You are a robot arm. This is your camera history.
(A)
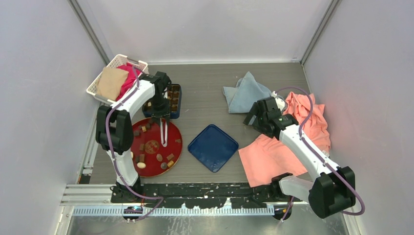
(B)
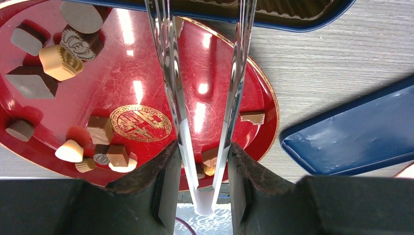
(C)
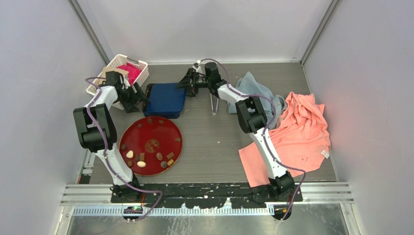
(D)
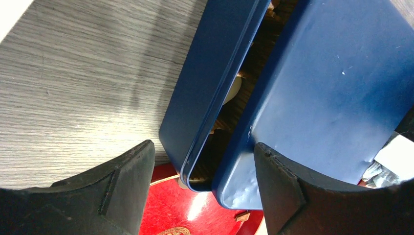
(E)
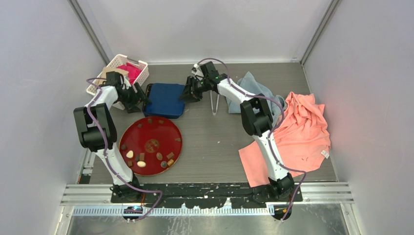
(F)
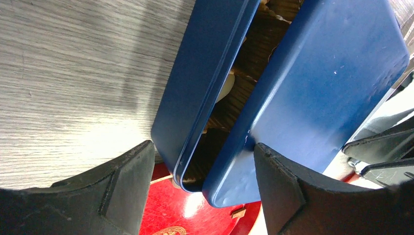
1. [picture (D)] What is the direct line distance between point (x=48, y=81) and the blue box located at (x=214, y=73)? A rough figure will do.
10 cm.
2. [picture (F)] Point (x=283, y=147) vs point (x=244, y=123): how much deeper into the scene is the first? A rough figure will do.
4 cm.
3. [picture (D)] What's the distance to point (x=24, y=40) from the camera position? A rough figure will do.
12 cm.
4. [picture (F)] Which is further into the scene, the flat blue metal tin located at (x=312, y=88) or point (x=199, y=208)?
Point (x=199, y=208).
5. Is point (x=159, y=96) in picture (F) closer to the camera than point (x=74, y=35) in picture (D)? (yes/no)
No.
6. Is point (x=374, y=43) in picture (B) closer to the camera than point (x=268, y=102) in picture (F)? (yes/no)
No.
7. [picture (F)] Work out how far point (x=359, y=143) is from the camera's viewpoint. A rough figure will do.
24 cm.
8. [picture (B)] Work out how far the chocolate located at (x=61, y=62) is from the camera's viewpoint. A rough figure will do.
15 cm.
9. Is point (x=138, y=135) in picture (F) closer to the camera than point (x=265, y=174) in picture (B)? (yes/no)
No.
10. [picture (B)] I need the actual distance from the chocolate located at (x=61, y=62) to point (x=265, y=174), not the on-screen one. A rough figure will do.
16 cm.
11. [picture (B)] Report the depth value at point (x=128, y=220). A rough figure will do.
6 cm.
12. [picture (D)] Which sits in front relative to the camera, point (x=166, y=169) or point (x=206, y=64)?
Point (x=206, y=64).
